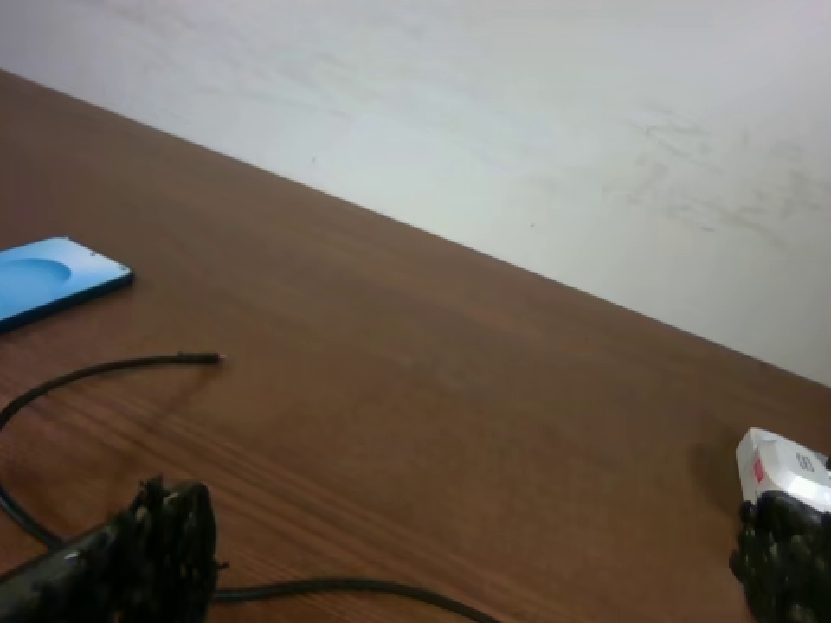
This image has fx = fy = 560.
* **lateral correction for the phone at <9, 286>:** Left.
* **the phone at <9, 286> depth along approach from fingertips:** 25.8 cm.
